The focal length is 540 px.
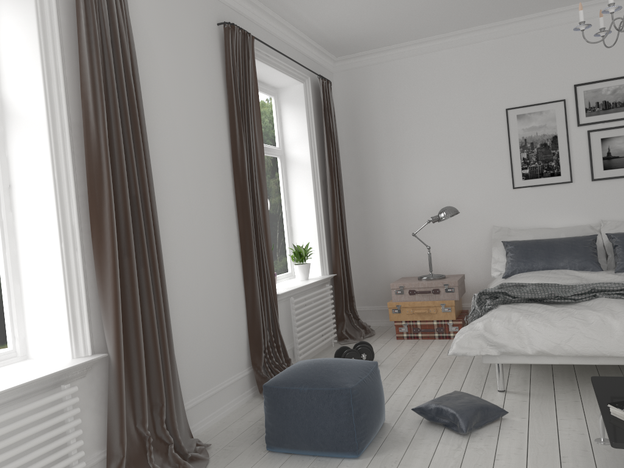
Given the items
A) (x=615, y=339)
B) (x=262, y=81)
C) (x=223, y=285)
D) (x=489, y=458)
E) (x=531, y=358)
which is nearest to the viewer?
(x=489, y=458)

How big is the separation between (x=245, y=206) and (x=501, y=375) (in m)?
2.08

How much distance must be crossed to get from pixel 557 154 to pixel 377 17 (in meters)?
2.19

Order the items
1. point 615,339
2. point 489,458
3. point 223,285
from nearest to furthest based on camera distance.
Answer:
point 489,458 < point 615,339 < point 223,285

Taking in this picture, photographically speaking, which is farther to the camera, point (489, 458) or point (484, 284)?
point (484, 284)

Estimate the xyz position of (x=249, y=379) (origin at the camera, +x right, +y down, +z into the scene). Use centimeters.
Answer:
(-45, 105, 389)

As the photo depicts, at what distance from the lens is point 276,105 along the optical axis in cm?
547

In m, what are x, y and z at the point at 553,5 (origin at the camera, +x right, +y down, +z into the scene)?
(2.26, -2.14, 5.05)

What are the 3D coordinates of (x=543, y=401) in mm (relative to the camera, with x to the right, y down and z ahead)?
(1401, 1011, 3266)

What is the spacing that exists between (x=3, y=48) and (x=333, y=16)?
297cm

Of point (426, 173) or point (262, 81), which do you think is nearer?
point (262, 81)

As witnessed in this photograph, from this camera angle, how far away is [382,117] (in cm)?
595

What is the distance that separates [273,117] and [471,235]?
2376 mm

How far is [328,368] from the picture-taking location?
292 cm

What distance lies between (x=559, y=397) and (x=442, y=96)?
134 inches

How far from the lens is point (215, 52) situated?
384 cm

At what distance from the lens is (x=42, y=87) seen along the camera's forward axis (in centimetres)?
249

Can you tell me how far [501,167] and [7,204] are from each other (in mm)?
4498

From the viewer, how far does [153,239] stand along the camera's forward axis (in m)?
2.79

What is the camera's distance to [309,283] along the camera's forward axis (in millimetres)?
4859

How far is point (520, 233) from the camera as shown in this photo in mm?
5217

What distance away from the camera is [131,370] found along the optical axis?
8.70 feet
